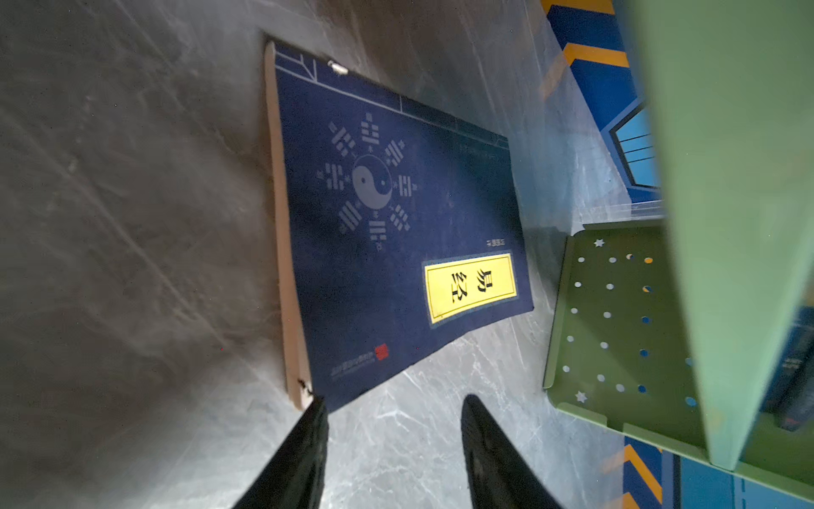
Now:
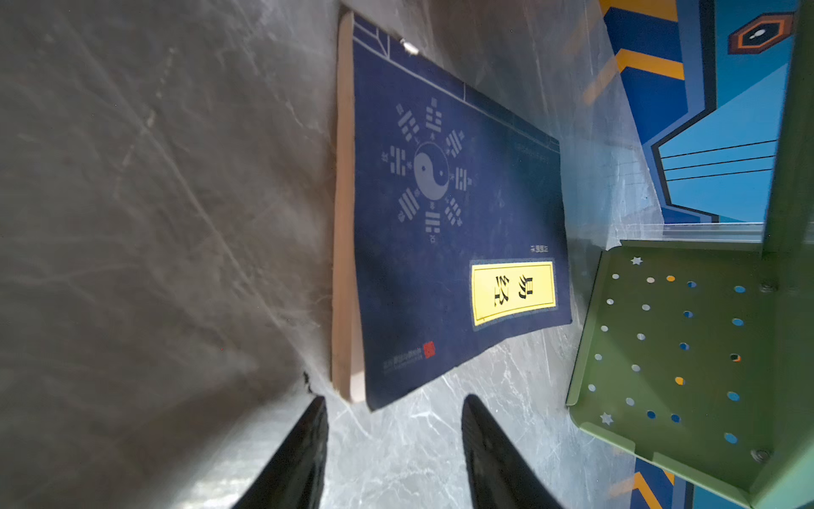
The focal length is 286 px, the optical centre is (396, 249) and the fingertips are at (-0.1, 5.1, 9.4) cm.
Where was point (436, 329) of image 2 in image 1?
[388, 331]
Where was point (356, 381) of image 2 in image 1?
[305, 390]
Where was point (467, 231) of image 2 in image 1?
[416, 235]
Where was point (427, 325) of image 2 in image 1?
[379, 329]
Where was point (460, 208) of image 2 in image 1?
[406, 213]
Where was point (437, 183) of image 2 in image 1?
[379, 192]
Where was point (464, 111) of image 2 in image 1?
[403, 121]
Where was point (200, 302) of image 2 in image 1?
[141, 332]
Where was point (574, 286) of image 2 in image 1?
[540, 274]
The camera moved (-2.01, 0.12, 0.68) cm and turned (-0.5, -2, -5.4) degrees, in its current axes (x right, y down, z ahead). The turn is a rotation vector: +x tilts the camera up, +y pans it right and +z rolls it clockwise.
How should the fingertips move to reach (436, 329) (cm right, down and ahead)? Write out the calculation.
In image 1: (388, 331)
Lens distortion: small
With the camera's turn undone = (388, 331) rotated by (0.5, 2, 5.4) degrees = (390, 328)
Disparity in x = 390 - 436 = -46 px
Pixels from centre = 390 - 396 = -6 px
Depth = (focal length × move right - pixels from centre × move ahead) / disparity = (286 × (-2.01) - (-6) × 0.68) / (-46) = (-574.86 - (-4.08)) / (-46) = -570.78 / (-46) = 12.4 cm
Right of the camera ≈ 1.7 cm
Down from the camera ≈ 3.2 cm
Offset = (right, down, depth) - fingertips = (1.7, 3.2, 12.4) - (-0.1, 5.1, 9.4) = (1.8, -1.9, 3.0) cm
Would the fingertips close on that exact spot? no
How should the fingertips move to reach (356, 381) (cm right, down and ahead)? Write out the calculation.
In image 1: (305, 390)
Lens distortion: small
With the camera's turn undone = (305, 390) rotated by (0.5, 2, 5.4) degrees = (304, 377)
Disparity in x = 304 - 356 = -52 px
Pixels from centre = 304 - 396 = -92 px
Depth = (focal length × move right - pixels from centre × move ahead) / disparity = (286 × (-2.01) - (-92) × 0.68) / (-52) = (-574.86 - (-62.56)) / (-52) = -512.3 / (-52) = 9.9 cm
Right of the camera ≈ -1.4 cm
Down from the camera ≈ 4.3 cm
Offset = (right, down, depth) - fingertips = (-1.4, 4.3, 9.9) - (-0.1, 5.1, 9.4) = (-1.3, -0.8, 0.5) cm
Would the fingertips close on that exact spot? maybe
